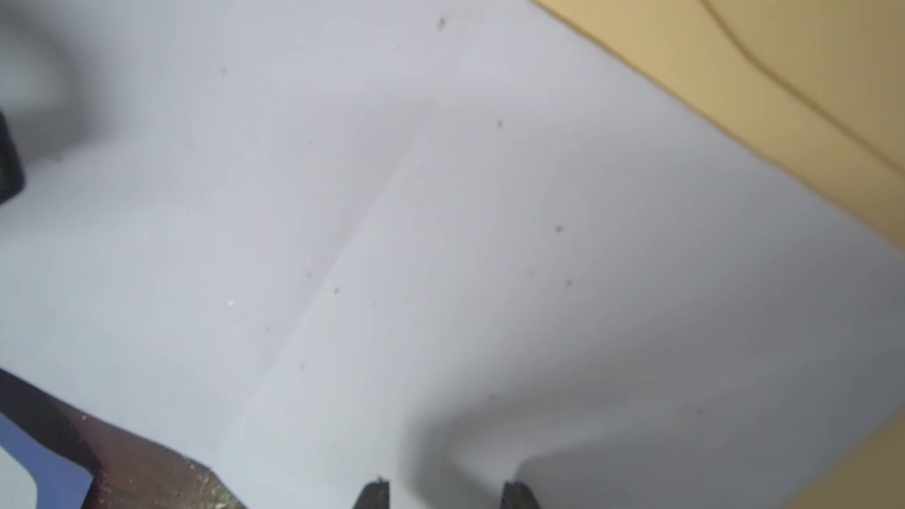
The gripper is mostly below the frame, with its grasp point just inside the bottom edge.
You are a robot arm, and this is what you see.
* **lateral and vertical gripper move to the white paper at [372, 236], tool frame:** left by 1.5 cm; up by 4.3 cm
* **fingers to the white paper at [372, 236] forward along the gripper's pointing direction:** 2.3 cm
